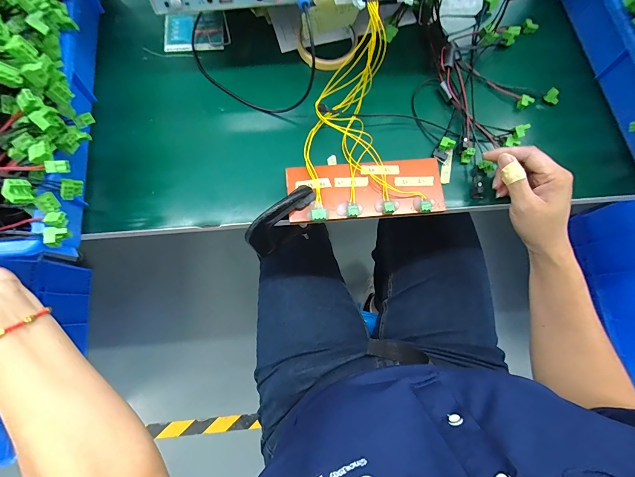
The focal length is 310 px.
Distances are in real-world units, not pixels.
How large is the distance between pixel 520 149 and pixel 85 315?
4.089ft

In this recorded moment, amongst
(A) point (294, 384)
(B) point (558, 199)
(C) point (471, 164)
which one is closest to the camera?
(B) point (558, 199)

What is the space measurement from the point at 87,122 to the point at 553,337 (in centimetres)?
60.0

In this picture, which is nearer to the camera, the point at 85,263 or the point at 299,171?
the point at 299,171

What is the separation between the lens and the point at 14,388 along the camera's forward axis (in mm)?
262

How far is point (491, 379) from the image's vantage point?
272 millimetres

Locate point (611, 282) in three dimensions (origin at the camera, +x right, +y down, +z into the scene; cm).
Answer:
(82.8, 12.3, 85.8)

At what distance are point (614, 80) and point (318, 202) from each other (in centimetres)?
42.4

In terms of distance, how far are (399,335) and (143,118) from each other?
0.51 metres

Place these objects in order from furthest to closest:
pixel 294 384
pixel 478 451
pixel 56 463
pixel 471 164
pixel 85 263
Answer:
pixel 85 263 > pixel 294 384 > pixel 471 164 > pixel 56 463 > pixel 478 451

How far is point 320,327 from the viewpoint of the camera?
0.51 metres

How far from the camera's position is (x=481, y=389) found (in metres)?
0.26

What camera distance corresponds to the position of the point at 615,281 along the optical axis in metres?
0.85

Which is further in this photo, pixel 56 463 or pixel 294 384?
pixel 294 384

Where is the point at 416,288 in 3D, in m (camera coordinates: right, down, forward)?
(0.171, 0.086, 0.526)

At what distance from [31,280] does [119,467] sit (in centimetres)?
83.9

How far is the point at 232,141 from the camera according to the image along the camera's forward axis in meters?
0.42

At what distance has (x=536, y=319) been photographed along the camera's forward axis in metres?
0.40

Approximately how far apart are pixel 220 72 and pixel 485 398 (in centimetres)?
49.5

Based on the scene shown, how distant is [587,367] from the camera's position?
0.36m

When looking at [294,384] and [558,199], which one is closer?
[558,199]

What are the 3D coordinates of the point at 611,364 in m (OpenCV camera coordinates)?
(0.335, 0.144, 0.348)

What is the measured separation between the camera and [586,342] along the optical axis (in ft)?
1.17
